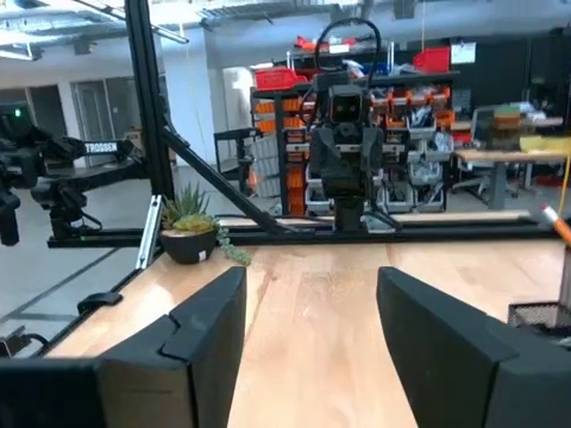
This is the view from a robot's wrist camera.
Q: Which one is less deep in the scene, point [440, 362] or point [537, 132]?
A: point [440, 362]
Q: Point [560, 139] is how far from the camera in feet? Just the number.
A: 7.0
Q: Give the depth of point [121, 65] relative to the camera. In feet, please. Just the number.
A: 16.1
Q: What depth does the camera see point [290, 325] at in feet? Just the number.
A: 1.5
